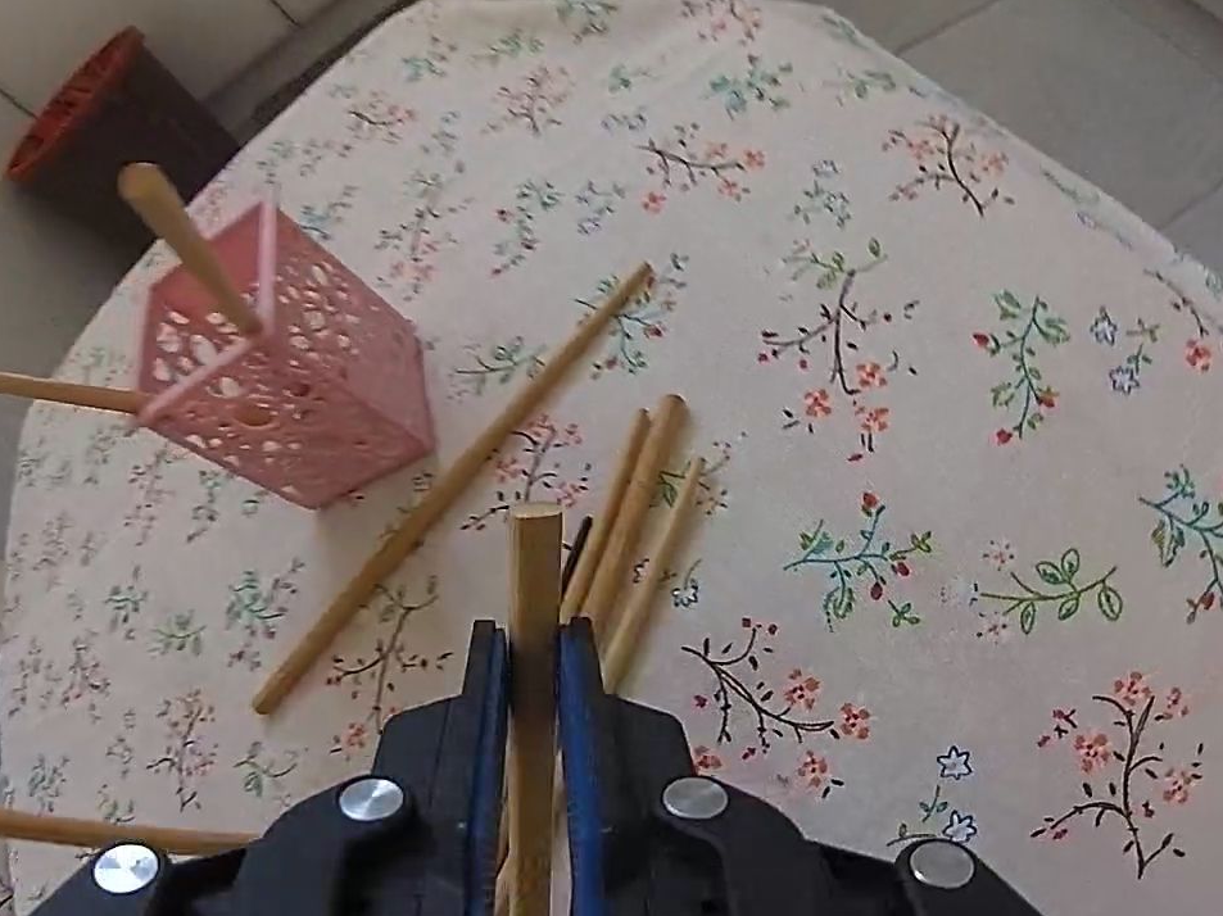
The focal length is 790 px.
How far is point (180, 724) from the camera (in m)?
0.32
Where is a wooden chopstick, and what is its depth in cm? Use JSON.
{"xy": [457, 477], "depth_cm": 29.6}
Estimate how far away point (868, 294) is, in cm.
24.8
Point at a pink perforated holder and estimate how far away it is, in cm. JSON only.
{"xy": [307, 408], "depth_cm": 27.3}
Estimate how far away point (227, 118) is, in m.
1.12
